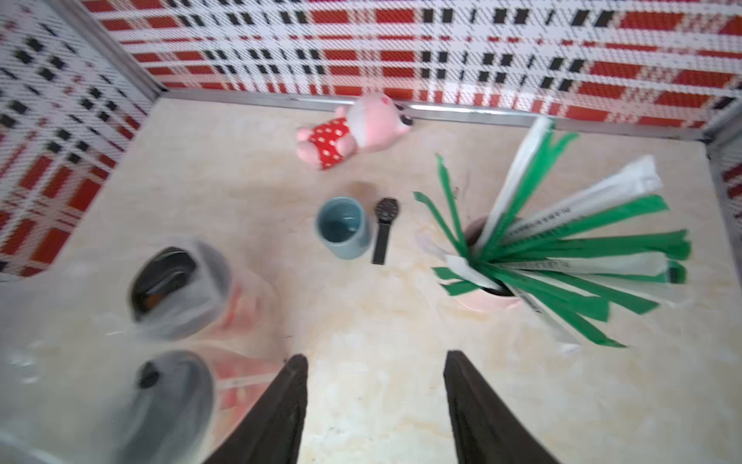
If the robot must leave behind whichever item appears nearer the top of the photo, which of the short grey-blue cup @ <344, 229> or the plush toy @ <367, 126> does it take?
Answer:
The short grey-blue cup
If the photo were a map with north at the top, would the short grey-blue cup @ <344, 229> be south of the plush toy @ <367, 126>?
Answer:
Yes
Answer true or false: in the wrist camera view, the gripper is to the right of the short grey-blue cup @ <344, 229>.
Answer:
True
